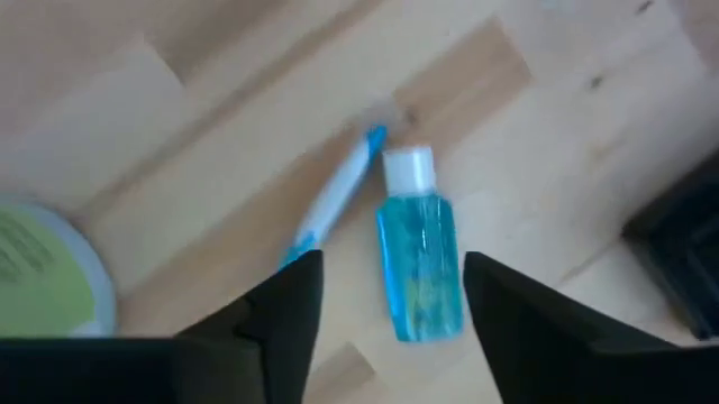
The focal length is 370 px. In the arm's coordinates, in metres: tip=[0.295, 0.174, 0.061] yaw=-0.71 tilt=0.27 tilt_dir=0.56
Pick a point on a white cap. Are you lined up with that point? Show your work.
White cap: at (410, 178)
Spot straight below the gripper: (369, 225)
Offset right in the image ≈ 0.016 m
Offset up in the image ≈ 0.024 m
Image right, in the arm's axes = (cos(yaw), sin(yaw)) = (cos(-0.71), sin(-0.71)) = (0.758, -0.652)
Image up, in the arm's axes = (-sin(yaw), cos(yaw)) = (0.652, 0.758)
Move = offset right × image right + offset up × image up = 0.016 × (0.758, -0.652) + 0.024 × (0.652, 0.758) = (0.028, 0.008) m
Goal = tip + move = (0.295, 0.174) + (0.028, 0.008) = (0.323, 0.182) m
Distance to move = √(0.028² + 0.008²) = 0.029 m
Lined up (within 0.02 m)? 0.029 ≥ 0.02, so no
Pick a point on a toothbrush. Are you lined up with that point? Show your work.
Toothbrush: at (338, 191)
Spot straight below the gripper: (369, 225)
Offset right in the image ≈ -0.016 m
Offset up in the image ≈ 0.018 m
Image right, in the arm's axes = (cos(yaw), sin(yaw)) = (cos(-0.71), sin(-0.71)) = (0.758, -0.652)
Image up, in the arm's axes = (-sin(yaw), cos(yaw)) = (0.652, 0.758)
Move = offset right × image right + offset up × image up = -0.016 × (0.758, -0.652) + 0.018 × (0.652, 0.758) = (0.000, 0.024) m
Goal = tip + move = (0.295, 0.174) + (0.000, 0.024) = (0.295, 0.198) m
Distance to move = √(0.000² + 0.024²) = 0.024 m
Lined up (within 0.02 m)? 0.024 ≥ 0.02, so no
